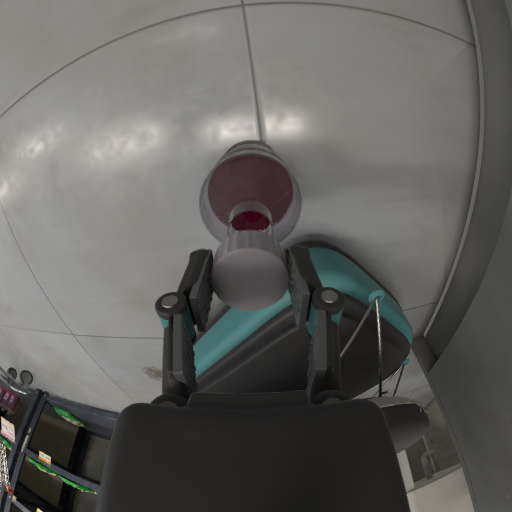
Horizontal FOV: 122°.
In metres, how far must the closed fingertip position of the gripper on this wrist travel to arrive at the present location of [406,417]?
0.259

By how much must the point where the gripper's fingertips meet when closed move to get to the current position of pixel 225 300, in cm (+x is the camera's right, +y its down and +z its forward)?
(-1.5, 1.4, 0.3)

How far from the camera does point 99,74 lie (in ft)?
0.914

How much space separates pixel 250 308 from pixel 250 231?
0.046 metres

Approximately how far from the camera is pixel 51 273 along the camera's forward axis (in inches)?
19.92

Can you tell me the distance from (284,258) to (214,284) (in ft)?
0.136

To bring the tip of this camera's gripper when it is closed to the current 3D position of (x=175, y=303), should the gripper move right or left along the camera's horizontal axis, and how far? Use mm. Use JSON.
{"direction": "left", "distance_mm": 31}

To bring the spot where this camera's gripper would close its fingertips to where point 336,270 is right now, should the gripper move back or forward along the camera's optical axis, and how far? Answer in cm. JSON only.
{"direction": "forward", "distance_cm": 22.4}

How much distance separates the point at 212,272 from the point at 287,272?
4.1 cm

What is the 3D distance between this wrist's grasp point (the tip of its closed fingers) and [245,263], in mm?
14

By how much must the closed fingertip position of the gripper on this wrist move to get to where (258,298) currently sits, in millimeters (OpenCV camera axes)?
(5, 12, 2)

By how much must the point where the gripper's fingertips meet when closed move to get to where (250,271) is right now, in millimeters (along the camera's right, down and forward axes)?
(0, -4, -8)

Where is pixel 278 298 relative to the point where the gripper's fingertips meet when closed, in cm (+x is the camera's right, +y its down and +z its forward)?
(1.7, 1.3, 0.3)

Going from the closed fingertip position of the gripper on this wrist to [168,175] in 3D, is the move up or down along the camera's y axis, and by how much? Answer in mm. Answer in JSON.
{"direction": "up", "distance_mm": 157}

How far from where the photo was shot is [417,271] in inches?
20.56

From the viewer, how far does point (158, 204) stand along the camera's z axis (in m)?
0.423

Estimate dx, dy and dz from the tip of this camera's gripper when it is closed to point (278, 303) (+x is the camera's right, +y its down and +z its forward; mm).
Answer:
(39, 63, 238)

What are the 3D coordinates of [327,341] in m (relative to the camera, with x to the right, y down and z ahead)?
(0.026, 0.031, 0.081)

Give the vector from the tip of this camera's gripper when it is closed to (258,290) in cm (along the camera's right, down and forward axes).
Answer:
(0.5, 0.7, -0.1)

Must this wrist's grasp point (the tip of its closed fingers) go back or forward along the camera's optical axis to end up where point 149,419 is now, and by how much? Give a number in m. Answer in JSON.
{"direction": "back", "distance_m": 0.092}
